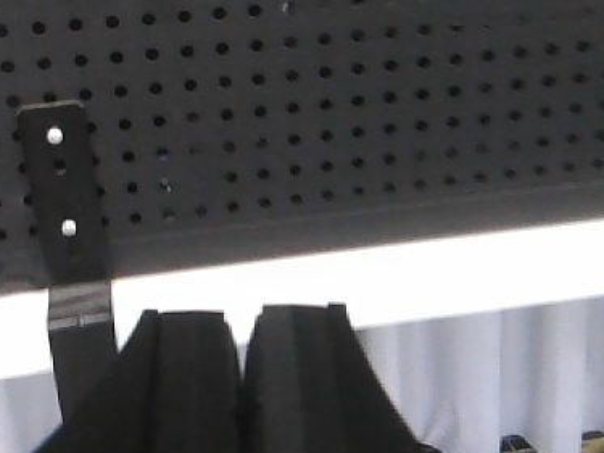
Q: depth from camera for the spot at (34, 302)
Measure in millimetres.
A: The range from the camera to the spot at (34, 302) is 378 mm.
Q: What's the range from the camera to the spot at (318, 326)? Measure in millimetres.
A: The spot at (318, 326) sits 104 mm from the camera.
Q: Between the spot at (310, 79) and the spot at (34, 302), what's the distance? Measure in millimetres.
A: From the spot at (310, 79) to the spot at (34, 302) it is 168 mm.
